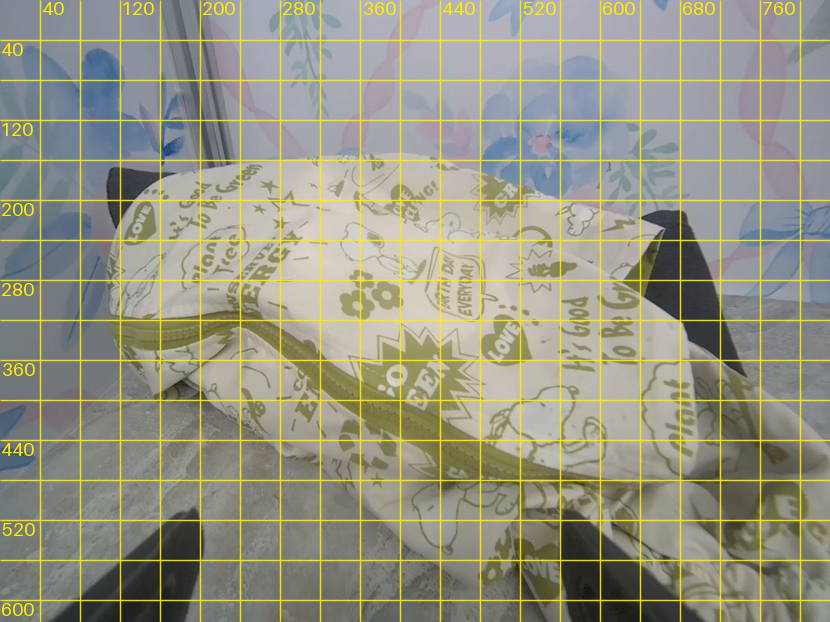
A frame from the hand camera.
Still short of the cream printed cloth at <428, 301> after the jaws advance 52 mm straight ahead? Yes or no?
yes
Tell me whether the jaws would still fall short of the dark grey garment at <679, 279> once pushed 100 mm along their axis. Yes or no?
yes
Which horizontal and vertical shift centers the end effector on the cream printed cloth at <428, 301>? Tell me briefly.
Just 30 mm right and 8 mm up.
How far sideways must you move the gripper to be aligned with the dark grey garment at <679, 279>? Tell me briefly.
About 212 mm right, I think.
